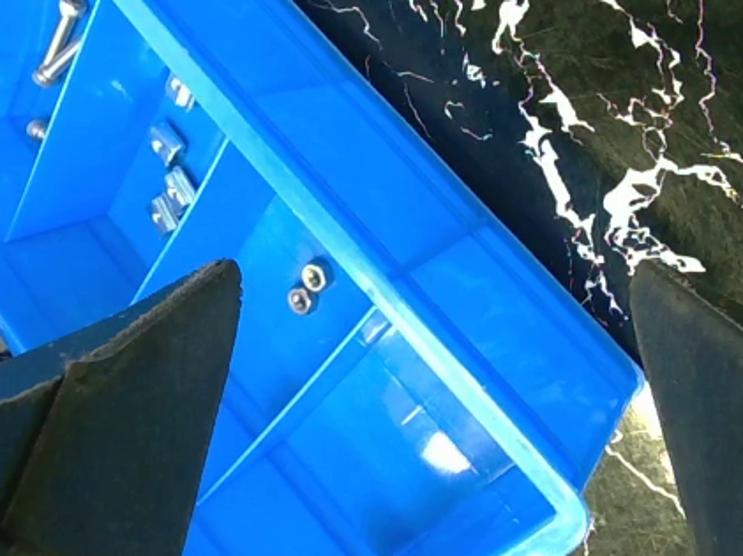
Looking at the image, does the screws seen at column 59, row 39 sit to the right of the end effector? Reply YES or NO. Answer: NO
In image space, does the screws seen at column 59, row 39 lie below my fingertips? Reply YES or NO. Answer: NO.
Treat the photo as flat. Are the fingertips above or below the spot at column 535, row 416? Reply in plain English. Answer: In the photo, the fingertips are above the spot at column 535, row 416.
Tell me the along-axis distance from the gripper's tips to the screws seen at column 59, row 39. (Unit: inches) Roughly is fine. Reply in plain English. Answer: Counting only the direction the gripper points, the screws seen at column 59, row 39 is ahead of the jaw tips by 8 inches.
